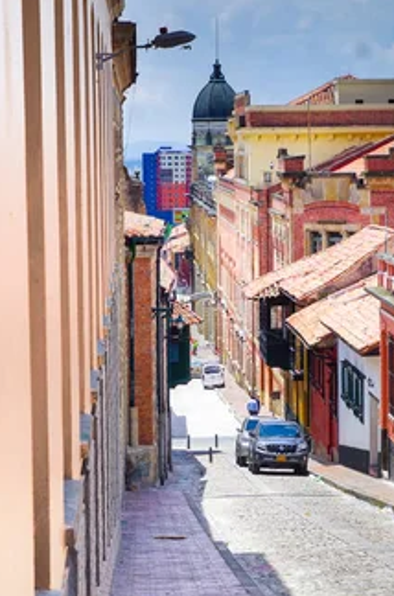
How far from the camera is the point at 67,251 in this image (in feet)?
29.7

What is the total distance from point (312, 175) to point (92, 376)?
43594mm

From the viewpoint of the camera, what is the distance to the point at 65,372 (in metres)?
8.79

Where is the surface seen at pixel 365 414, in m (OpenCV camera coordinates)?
(3.54, 2.46, 35.98)

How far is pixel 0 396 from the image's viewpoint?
419 cm

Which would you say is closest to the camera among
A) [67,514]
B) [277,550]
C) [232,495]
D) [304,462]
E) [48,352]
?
[48,352]

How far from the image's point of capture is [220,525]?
25915 mm

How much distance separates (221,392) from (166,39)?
45.0m

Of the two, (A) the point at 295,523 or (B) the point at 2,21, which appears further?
(A) the point at 295,523

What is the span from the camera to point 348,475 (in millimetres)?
35219

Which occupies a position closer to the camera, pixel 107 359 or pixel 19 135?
pixel 19 135

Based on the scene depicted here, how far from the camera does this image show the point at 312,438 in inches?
1798

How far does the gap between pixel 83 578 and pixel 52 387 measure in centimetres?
329

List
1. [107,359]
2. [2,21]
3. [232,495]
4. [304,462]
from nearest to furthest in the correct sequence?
[2,21]
[107,359]
[232,495]
[304,462]

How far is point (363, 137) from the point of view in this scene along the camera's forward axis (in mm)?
69034

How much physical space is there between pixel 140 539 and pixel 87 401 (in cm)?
1269

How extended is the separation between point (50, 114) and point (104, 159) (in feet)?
44.4

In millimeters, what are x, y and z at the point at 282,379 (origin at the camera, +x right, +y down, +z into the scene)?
(2723, 2605, 54512)

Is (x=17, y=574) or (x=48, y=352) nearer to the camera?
(x=17, y=574)

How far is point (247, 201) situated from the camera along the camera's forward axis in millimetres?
69868

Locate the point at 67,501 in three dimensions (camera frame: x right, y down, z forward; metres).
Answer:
(-0.60, 0.93, 7.87)

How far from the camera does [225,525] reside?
2583 cm

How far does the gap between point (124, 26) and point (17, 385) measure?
23.1m
